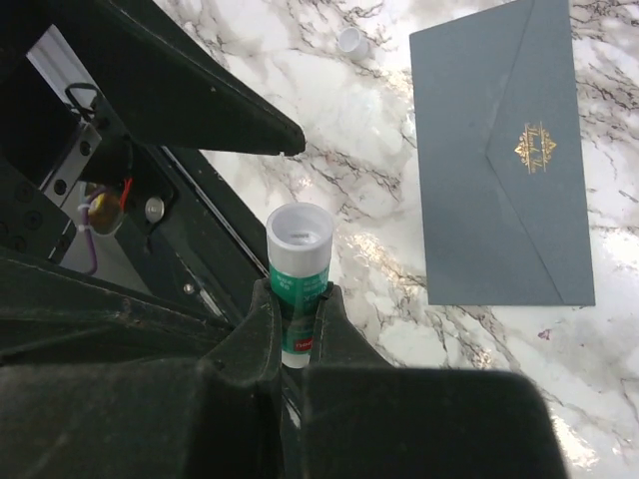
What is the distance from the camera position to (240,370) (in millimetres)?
72

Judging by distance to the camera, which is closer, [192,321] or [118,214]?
[192,321]

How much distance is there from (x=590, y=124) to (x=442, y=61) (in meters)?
0.115

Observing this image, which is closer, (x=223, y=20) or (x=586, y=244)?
(x=586, y=244)

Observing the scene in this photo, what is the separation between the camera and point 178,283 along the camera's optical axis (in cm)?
43.2

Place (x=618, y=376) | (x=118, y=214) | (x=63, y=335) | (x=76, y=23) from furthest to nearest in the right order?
(x=118, y=214)
(x=618, y=376)
(x=76, y=23)
(x=63, y=335)

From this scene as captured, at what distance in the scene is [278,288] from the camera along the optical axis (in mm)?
123

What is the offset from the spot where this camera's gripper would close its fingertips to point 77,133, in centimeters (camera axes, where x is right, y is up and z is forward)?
(-9.7, 6.5, 1.4)

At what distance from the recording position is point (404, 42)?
320 mm

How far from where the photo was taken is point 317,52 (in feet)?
1.174

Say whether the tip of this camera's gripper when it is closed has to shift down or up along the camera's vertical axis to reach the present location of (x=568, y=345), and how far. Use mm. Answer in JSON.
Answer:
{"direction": "down", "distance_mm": 52}

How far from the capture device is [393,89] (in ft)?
1.063

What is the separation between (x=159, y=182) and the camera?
1.457ft

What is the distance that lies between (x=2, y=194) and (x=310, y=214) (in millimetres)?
94

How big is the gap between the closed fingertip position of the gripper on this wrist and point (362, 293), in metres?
0.193

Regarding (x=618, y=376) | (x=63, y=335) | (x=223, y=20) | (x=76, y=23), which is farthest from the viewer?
(x=223, y=20)

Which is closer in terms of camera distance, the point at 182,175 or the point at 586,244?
the point at 586,244

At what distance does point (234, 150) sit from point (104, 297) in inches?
3.42

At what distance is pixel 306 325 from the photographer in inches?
3.99

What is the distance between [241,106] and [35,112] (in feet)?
0.261

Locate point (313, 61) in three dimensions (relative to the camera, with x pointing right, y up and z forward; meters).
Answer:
(-0.008, 0.166, 0.360)

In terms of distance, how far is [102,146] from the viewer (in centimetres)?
43.1

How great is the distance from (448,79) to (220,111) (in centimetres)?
22.3

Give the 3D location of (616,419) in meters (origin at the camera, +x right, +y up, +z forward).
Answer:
(0.192, -0.116, 0.253)

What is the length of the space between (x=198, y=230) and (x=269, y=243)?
331mm

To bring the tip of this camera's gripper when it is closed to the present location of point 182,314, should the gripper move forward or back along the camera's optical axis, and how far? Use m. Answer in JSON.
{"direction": "back", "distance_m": 0.046}

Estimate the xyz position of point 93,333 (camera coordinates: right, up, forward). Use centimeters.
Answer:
(-5.8, -2.3, 9.9)
